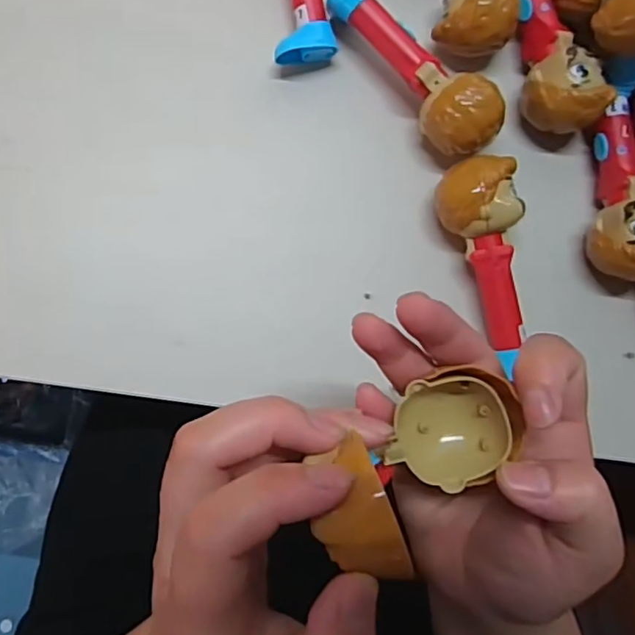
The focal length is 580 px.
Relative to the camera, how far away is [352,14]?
0.328 m

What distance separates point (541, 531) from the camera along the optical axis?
23.2 centimetres

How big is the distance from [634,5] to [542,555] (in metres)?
0.268

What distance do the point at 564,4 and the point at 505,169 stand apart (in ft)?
0.388

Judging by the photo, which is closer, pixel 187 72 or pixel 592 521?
pixel 592 521

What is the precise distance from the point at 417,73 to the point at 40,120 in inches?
8.92

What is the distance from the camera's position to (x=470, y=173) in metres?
0.320

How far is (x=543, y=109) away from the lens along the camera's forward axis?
343mm

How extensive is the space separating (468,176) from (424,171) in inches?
1.59

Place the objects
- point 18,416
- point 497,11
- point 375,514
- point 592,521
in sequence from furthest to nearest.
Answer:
point 18,416, point 497,11, point 592,521, point 375,514

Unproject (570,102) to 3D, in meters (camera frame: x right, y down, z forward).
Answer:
(0.136, -0.120, 0.333)

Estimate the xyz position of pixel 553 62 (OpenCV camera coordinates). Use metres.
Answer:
(0.129, -0.145, 0.336)

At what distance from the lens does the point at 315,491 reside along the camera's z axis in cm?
16.2

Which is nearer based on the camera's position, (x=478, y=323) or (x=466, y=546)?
(x=466, y=546)

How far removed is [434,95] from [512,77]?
7.2 centimetres

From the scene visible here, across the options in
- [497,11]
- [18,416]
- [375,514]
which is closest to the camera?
[375,514]

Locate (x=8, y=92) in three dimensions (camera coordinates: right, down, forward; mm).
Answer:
(-191, -139, 326)

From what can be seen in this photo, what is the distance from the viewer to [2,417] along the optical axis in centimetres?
69.8

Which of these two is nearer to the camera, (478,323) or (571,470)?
(571,470)

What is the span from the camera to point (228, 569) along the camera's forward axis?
6.21 inches

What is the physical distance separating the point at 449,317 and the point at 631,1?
8.53 inches

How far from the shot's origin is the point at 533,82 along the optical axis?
1.129 feet

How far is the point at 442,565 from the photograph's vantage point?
0.264m
